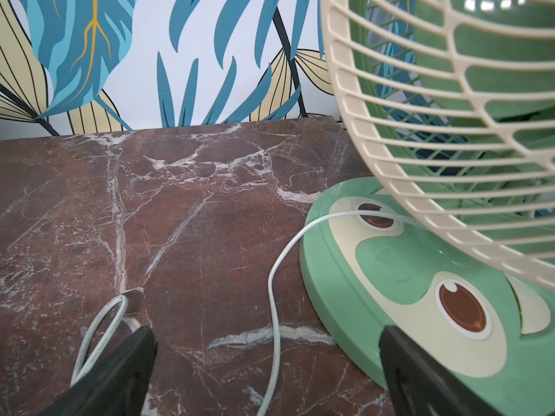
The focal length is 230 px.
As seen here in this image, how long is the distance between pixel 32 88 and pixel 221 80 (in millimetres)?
276

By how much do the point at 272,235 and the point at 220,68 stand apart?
289 millimetres

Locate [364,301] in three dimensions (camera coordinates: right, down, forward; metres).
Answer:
(0.065, 0.065, 0.179)

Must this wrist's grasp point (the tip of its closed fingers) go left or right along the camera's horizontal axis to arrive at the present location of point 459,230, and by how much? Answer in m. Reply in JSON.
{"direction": "right", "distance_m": 0.090}

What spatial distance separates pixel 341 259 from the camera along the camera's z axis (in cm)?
20.1

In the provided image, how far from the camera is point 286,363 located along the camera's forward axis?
171 millimetres

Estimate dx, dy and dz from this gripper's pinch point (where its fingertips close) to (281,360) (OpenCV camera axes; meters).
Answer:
(0.006, 0.054, 0.077)

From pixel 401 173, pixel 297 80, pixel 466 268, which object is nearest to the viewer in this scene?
pixel 401 173

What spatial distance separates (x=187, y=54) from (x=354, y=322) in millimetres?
401

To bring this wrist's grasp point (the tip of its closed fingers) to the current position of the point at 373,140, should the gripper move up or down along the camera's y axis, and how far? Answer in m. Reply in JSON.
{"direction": "up", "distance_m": 0.081}

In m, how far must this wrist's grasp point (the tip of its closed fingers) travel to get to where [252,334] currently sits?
0.097

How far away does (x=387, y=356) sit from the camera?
0.308 ft

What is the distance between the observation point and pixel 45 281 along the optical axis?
0.193 m

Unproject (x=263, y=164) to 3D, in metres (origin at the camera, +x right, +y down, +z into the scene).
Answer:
(-0.021, -0.059, 0.332)

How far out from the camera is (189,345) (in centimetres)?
17.3

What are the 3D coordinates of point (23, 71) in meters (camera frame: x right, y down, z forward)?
(-0.357, -0.179, 0.309)

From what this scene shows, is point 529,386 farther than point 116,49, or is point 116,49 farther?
point 116,49

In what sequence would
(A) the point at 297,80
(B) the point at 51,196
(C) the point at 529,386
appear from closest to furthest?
(C) the point at 529,386 → (B) the point at 51,196 → (A) the point at 297,80

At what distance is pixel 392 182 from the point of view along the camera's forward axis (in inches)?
4.89

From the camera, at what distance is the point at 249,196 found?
28.6 centimetres

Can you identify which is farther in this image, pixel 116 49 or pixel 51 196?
pixel 116 49

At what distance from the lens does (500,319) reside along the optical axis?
0.180 m

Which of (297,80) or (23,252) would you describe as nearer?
(23,252)

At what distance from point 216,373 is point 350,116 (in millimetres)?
177

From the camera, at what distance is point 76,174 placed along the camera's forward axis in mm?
286

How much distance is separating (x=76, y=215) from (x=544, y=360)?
41.5 centimetres

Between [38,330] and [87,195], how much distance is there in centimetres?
14.4
